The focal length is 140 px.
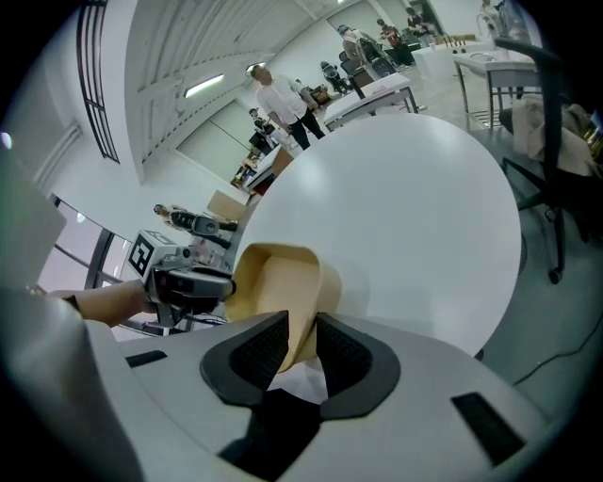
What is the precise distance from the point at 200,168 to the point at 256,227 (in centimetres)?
408.3

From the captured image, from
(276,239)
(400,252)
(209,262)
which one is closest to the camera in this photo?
(400,252)

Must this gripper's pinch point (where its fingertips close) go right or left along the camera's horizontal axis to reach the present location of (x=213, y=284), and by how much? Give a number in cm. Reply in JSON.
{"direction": "left", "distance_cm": 12.1}

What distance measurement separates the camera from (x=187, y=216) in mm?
1905

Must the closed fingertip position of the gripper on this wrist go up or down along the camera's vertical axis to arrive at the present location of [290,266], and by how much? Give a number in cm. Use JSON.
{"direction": "up", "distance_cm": 2.5}

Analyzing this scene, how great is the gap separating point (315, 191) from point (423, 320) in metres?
0.25

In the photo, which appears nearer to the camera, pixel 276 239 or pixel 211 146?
pixel 276 239

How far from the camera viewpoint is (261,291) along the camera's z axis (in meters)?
0.21

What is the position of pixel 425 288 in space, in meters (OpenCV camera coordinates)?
(0.100, 0.036, 0.091)

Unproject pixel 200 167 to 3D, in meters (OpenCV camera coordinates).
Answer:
(-2.628, -2.008, 2.961)

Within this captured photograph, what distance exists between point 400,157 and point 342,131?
0.640 ft

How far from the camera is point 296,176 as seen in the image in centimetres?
33.2

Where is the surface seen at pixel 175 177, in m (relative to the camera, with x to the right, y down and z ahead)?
(-2.966, -1.582, 2.517)

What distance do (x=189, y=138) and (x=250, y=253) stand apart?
15.947 feet

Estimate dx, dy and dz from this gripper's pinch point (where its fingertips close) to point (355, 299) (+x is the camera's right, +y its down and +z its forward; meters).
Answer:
(0.060, 0.002, 0.025)

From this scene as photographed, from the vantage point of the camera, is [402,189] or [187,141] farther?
[187,141]

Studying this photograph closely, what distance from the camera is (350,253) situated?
6.29 inches

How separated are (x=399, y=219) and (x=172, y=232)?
376.6 cm

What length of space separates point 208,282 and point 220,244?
276.7 cm

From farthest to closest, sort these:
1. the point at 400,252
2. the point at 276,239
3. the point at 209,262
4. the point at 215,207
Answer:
the point at 215,207 > the point at 209,262 > the point at 276,239 > the point at 400,252

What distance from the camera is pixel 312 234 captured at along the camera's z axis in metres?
0.22

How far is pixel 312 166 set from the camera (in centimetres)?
30.3

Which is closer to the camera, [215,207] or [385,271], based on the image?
[385,271]

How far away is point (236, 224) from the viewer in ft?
9.19

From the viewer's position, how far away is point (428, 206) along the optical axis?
113mm

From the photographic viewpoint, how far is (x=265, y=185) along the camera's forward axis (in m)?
1.90

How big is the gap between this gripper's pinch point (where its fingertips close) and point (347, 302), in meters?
0.06
